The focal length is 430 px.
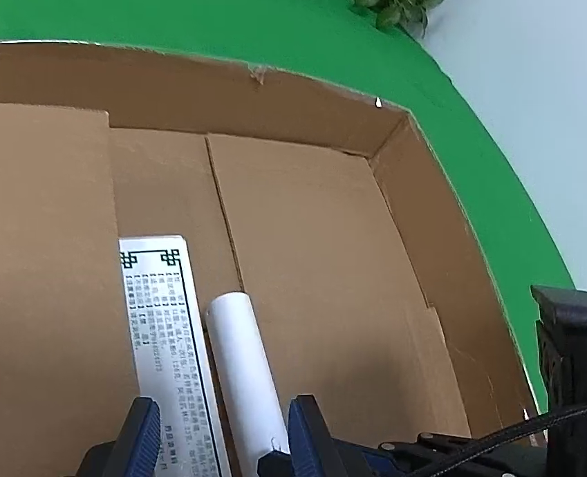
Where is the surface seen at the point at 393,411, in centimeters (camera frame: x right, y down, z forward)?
(7.9, 12.6, 29.5)

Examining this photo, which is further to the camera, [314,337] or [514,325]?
[514,325]

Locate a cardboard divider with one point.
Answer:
(44, 302)

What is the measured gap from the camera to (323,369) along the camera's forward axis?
28.2 cm

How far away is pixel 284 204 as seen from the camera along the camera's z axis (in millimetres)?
341

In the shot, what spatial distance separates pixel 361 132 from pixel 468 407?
275 mm

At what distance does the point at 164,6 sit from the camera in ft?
1.63

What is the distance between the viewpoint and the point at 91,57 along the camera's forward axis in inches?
10.23

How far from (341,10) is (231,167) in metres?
0.63

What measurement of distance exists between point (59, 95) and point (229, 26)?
0.33 m

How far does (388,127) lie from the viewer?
417 mm

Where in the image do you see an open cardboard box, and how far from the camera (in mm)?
(438, 205), 384 mm

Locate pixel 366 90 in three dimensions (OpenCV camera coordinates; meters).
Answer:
(0.111, -0.216, 0.592)

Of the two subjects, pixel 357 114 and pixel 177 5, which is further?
pixel 177 5

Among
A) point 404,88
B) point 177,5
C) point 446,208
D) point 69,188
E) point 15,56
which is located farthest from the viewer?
point 404,88

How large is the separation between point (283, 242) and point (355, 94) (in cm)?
16.1

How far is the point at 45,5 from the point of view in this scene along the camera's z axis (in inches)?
15.84

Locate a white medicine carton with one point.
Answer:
(186, 413)

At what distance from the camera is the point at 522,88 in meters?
0.70

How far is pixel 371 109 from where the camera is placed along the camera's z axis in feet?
1.29
